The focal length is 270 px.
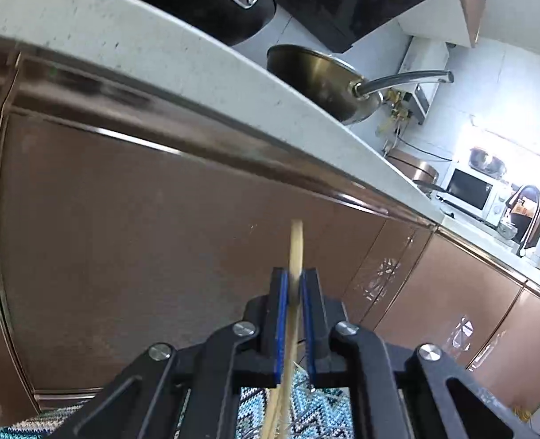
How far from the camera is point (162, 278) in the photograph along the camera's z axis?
0.755ft

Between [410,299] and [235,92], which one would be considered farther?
[410,299]

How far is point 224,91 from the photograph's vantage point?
0.572 ft

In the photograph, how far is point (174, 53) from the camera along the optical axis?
0.139 m

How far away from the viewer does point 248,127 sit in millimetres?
205

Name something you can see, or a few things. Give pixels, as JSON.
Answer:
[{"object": "wooden chopstick", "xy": [297, 246]}]

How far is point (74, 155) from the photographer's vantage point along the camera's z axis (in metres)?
0.136

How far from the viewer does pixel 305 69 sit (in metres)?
0.530

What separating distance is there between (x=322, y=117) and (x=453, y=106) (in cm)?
166.2

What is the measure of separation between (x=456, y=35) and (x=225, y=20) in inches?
48.18

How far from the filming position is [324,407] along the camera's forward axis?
0.314 metres

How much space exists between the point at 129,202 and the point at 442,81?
0.490 meters

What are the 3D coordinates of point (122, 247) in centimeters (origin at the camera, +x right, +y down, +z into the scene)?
(-11.6, 2.3, 19.0)

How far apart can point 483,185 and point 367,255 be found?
1225 millimetres

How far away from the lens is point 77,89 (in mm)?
117

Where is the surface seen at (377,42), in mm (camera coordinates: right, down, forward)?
(507, -855, 1036)

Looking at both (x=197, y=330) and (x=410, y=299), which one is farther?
(x=410, y=299)

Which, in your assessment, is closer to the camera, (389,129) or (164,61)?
(164,61)
